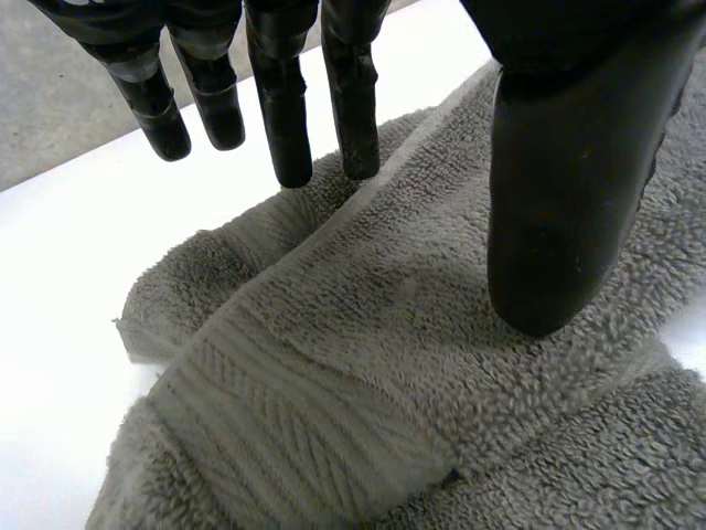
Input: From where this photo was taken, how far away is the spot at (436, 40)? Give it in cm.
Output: ~63.5cm
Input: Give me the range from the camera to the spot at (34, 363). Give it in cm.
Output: ~29.4cm
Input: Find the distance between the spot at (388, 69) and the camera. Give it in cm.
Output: ~60.3cm
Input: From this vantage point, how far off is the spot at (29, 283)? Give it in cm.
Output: ~35.7cm
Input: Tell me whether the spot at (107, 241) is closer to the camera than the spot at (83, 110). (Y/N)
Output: Y
